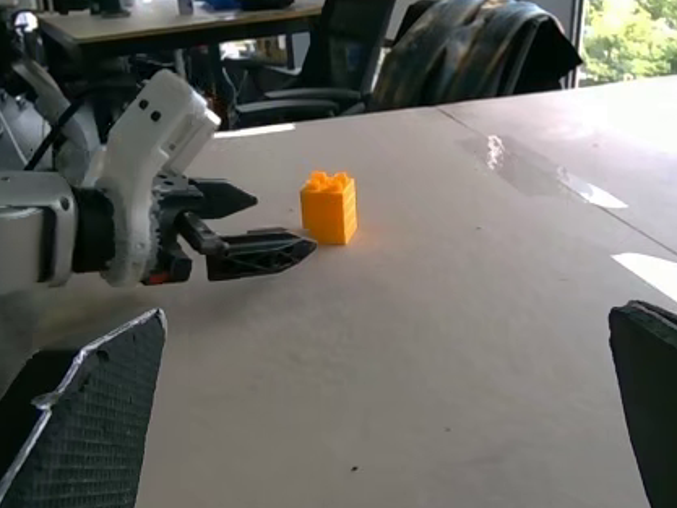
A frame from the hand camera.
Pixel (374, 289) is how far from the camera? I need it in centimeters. It's 38.7 centimeters away.
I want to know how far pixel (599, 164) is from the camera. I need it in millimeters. Depth: 560 millimeters.
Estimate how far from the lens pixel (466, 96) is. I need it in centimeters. About 104.7 centimeters.
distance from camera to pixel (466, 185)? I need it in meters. 0.533 meters or so.
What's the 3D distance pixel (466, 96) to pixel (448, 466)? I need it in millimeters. Straight line: 877 millimeters.
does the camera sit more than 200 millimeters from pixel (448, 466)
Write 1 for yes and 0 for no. 1
